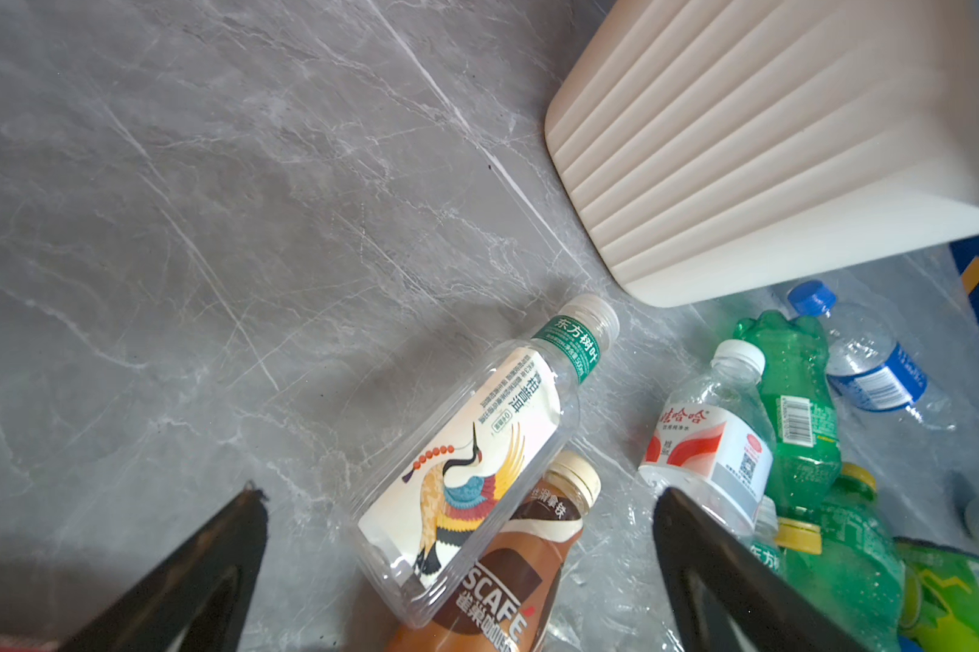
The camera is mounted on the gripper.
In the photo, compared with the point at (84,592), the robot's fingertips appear higher.
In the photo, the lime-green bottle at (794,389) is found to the right of the gripper.
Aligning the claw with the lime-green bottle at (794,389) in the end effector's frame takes 24.9 cm right and 11.6 cm down.
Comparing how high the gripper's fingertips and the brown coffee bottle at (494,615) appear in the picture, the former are higher.
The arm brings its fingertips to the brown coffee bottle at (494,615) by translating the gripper 1.6 cm right, 12.5 cm down and 4.2 cm forward.
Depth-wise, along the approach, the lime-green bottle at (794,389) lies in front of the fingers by 17.3 cm.
